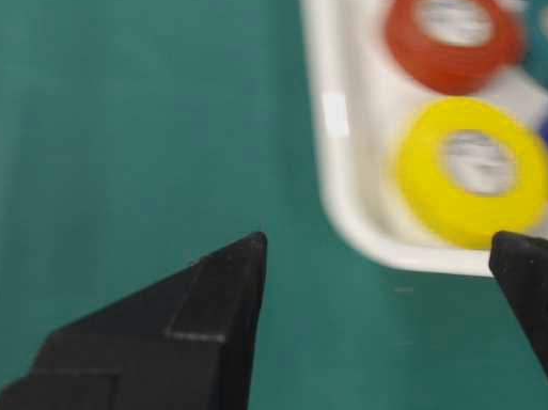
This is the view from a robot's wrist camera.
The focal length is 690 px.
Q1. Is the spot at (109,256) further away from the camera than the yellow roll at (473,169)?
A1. No

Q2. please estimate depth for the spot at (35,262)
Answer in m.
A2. About 0.286 m from the camera.

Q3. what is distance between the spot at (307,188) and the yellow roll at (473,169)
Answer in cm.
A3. About 8.9 cm apart.

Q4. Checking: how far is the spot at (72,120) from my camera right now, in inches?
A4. The camera is 12.7 in from the spot at (72,120).

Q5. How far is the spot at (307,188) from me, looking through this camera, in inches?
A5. Around 13.0 in.

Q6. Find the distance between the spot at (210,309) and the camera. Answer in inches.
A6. Roughly 4.0 in.

